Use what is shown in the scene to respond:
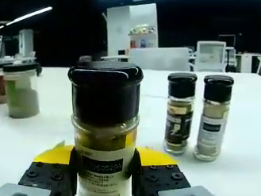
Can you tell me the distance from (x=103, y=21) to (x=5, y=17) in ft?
11.46

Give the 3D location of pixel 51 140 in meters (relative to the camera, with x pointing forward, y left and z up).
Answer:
(0.251, 0.127, -0.076)

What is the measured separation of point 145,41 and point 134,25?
50.2cm

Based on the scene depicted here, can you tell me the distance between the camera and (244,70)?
4.04m

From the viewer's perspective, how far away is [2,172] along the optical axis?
0.15 meters

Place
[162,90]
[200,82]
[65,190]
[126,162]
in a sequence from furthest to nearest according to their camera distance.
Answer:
[200,82] → [162,90] → [126,162] → [65,190]

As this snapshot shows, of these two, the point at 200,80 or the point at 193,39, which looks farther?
the point at 193,39

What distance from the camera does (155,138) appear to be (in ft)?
0.90

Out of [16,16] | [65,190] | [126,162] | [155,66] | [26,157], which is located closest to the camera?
[65,190]

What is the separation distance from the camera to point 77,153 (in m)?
0.09

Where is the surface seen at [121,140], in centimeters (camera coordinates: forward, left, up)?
(8.6, 0.4, -2.3)

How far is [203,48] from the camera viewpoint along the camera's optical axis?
2004 mm

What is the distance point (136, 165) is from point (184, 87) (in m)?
0.12

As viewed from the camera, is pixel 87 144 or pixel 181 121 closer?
pixel 87 144

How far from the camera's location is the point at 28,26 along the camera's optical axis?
4652 millimetres

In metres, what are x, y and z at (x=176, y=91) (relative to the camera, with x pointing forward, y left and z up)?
(0.200, -0.056, 0.006)

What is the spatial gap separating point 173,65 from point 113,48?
4.39m

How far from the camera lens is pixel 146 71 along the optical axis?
1.03 m

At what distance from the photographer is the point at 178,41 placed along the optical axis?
4.58 metres

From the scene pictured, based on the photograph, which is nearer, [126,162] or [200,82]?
[126,162]

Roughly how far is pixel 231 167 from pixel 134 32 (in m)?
4.05

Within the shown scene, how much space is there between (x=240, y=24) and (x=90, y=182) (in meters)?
5.71

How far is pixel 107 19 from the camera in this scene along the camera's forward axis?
16.341 feet
